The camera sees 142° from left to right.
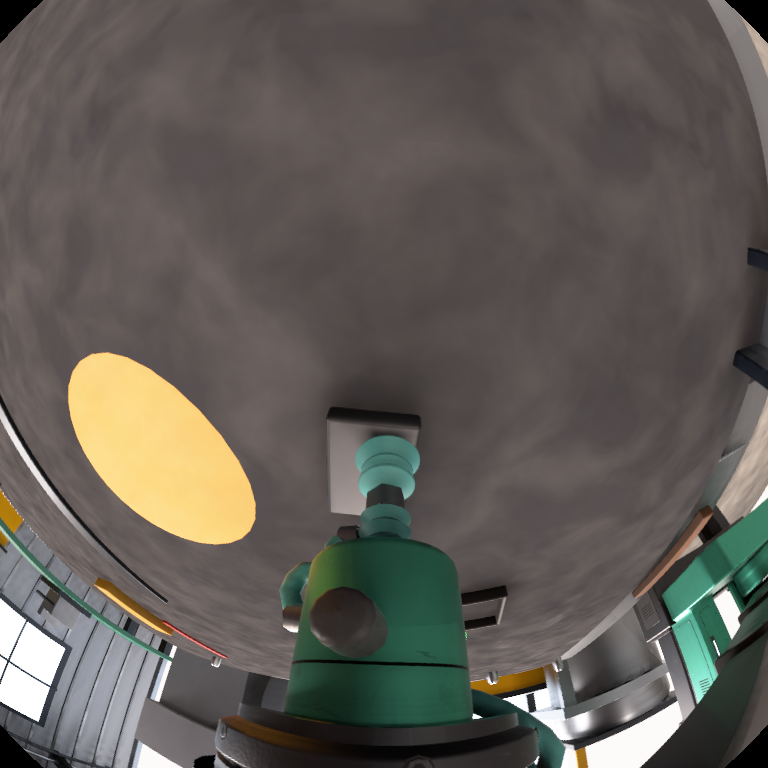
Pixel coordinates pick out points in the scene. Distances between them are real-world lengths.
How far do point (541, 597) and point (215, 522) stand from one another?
10.66 inches

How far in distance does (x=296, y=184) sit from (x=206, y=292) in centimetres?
4.9

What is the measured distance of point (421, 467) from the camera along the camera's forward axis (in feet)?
0.418

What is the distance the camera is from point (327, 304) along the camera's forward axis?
0.316ft

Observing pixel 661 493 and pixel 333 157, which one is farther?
pixel 661 493

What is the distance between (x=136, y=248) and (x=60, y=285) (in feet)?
0.220

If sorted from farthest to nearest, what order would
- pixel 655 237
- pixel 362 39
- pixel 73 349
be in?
pixel 73 349
pixel 655 237
pixel 362 39

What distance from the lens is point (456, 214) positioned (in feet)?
0.268

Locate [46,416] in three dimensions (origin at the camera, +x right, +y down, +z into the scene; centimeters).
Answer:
(-25.1, 2.4, 13.0)

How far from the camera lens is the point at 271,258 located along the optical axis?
89 millimetres

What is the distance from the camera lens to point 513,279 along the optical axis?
0.295 feet

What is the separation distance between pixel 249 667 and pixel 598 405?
95.5 centimetres

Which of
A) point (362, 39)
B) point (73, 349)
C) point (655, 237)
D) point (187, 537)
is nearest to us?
point (362, 39)

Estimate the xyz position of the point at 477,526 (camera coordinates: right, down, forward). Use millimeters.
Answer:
(50, 76, 148)

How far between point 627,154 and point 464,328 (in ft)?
0.309

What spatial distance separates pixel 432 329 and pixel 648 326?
0.094 meters

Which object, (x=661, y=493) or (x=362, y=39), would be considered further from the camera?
(x=661, y=493)

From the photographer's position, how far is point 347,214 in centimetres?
8.3

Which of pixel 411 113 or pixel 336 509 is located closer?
pixel 411 113

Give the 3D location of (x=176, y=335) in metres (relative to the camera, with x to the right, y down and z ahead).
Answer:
(-0.081, -0.019, 0.102)

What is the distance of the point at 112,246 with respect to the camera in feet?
0.272

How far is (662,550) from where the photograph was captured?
190 millimetres

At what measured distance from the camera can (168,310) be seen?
0.317 feet
